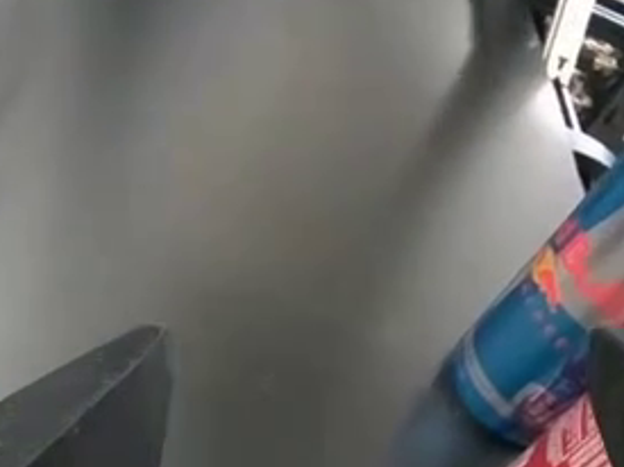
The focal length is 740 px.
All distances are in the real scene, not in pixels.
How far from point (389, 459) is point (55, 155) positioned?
0.170 meters

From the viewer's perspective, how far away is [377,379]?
27.4cm

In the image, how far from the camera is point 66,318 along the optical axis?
0.788 feet

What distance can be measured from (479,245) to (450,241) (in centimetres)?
1.8

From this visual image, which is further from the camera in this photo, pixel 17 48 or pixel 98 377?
pixel 17 48

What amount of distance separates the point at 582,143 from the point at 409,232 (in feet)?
0.620

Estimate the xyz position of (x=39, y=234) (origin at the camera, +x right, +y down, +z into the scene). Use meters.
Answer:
(-0.096, 0.000, 0.259)

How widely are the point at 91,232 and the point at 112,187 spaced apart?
0.026 m

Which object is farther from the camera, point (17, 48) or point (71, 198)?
point (17, 48)

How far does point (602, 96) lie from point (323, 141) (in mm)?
395

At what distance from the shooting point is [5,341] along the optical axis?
226 millimetres

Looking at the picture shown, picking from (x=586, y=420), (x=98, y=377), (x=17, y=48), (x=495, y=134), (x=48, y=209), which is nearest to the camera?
(x=98, y=377)

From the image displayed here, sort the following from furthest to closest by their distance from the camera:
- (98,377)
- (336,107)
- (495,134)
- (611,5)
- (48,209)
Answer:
(611,5) → (495,134) → (336,107) → (48,209) → (98,377)

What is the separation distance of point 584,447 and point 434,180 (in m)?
0.198

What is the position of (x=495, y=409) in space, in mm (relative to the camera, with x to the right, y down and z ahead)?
(66, 63, 263)

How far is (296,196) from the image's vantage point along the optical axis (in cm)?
32.8

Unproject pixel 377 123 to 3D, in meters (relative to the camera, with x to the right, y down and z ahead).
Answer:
(0.035, -0.059, 0.394)

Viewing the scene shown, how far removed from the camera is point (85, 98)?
1.039 ft

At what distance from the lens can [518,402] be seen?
257mm

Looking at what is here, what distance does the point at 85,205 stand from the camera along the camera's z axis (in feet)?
0.905

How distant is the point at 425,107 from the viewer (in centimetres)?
42.5

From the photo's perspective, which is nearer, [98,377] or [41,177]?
[98,377]

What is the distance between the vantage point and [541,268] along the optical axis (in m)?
0.246
